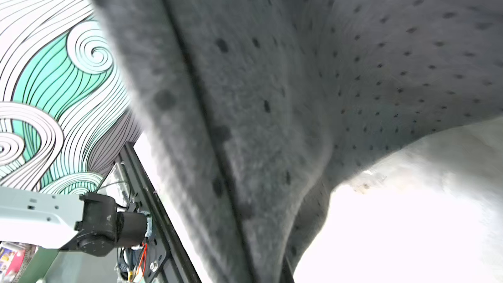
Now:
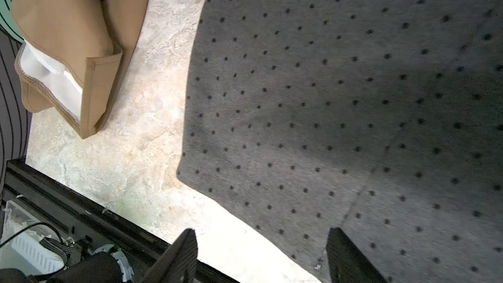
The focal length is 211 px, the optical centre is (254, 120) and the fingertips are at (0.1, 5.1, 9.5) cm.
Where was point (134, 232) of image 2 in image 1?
[162, 213]
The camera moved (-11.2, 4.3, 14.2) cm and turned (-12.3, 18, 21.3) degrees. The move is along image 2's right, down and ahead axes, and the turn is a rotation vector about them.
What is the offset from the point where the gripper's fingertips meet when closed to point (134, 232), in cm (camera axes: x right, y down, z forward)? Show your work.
In image 1: (162, 213)
Lens distortion: small
Without the rotation = (162, 213) rotated by (12.3, -18, -21.3) degrees = (122, 216)
Shift in y = 216 - 232 = -16 px
Pixels from centre = 216 - 120 = 96 px
Depth = (focal length * move down - pixels from centre * move ahead) / shift = (211 * 4.3 - 96 * 14.2) / (-16) = (907.3 - 1363.2) / (-16) = -455.9 / (-16) = 28.5 cm
Right of the camera ≈ -16.3 cm
Down from the camera ≈ 14.1 cm
From the fingertips = (right, down, depth) - fingertips = (-16.3, 14.1, 28.5) - (0.1, 5.1, 9.5) = (-16.4, 9.0, 19.0) cm
Would closing now pinch that exact spot? no
